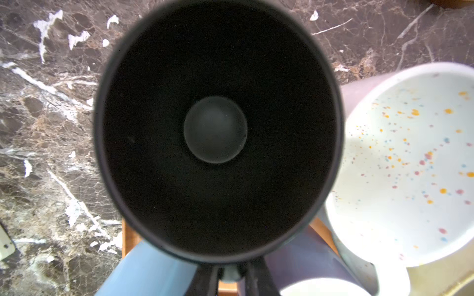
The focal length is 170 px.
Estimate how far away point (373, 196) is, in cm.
11.2
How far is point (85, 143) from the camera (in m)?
0.161
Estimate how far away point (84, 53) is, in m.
0.148
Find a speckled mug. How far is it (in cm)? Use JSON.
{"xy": [400, 207], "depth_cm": 10.0}
